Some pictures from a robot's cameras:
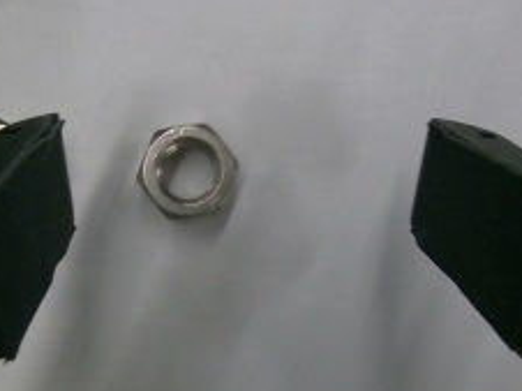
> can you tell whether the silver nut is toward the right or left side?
Left
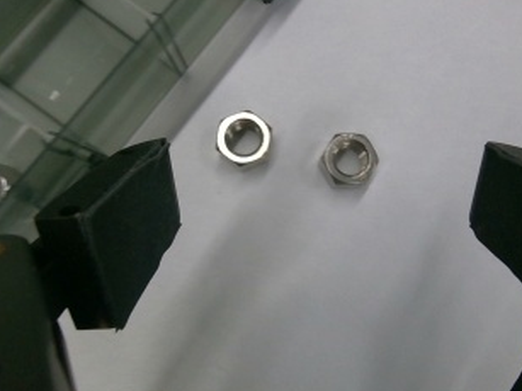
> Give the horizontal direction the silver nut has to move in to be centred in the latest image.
Left
